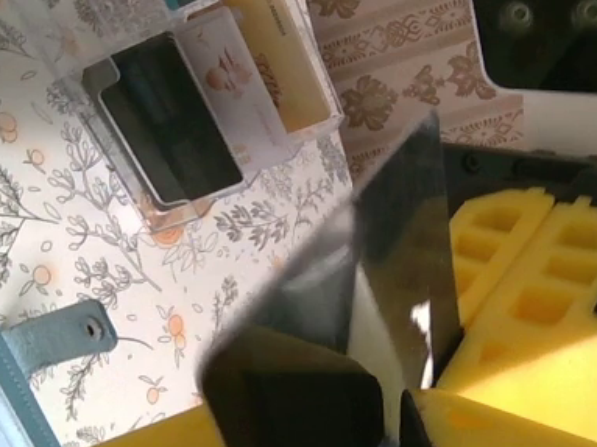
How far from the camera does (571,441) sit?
70mm

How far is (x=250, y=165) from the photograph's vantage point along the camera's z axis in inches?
13.41

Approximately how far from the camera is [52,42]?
1.004ft

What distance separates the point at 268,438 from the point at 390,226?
0.03 metres

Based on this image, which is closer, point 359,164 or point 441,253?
point 441,253

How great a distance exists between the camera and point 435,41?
0.68 metres

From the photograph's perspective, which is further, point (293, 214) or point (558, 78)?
point (293, 214)

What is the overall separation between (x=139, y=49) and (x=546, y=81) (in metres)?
0.22

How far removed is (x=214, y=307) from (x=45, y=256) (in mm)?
130

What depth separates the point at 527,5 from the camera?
0.14m

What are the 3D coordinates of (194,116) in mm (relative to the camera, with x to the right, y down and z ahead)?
(-54, -56, 319)

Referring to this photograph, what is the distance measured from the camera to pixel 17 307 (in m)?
0.26

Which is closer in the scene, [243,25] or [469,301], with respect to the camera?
[469,301]

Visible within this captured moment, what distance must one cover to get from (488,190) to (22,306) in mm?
203

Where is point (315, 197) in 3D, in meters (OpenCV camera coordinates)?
(0.017, -0.025, 0.571)

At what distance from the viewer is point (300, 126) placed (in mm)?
350

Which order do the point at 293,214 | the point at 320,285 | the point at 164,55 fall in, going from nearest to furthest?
the point at 320,285, the point at 164,55, the point at 293,214

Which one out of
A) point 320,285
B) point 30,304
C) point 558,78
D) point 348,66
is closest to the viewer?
point 320,285

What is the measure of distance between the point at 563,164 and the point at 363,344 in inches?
4.05

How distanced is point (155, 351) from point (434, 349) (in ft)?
0.83

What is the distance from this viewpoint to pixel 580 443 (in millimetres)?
70

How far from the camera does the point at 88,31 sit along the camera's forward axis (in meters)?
0.33

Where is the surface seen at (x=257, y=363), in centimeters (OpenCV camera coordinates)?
(-0.4, 1.4, 6.0)
